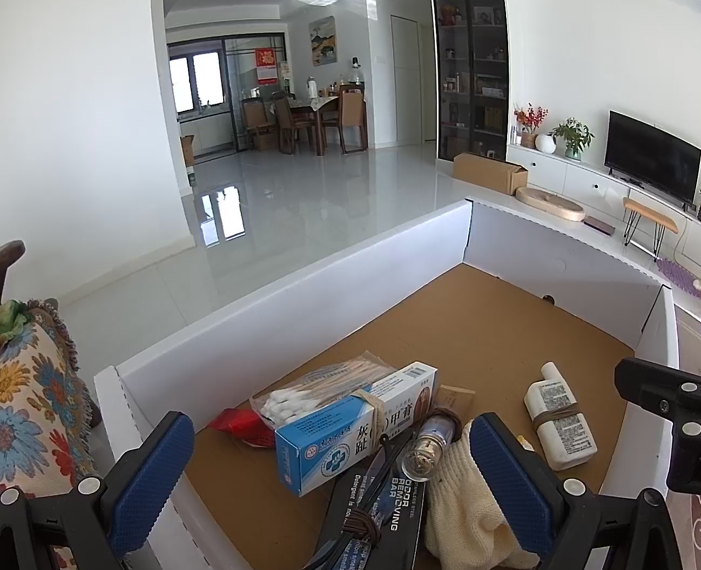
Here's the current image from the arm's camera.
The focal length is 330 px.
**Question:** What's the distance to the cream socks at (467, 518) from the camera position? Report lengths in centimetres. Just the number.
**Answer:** 14.2

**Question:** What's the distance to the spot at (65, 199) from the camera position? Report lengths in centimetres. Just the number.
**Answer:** 118.3

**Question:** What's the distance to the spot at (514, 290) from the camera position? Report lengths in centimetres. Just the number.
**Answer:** 41.5

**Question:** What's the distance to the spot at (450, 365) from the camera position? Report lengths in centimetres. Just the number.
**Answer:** 31.0

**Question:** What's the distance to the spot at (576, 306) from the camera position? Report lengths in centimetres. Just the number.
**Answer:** 36.3

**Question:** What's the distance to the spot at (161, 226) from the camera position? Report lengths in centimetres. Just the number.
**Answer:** 163.8

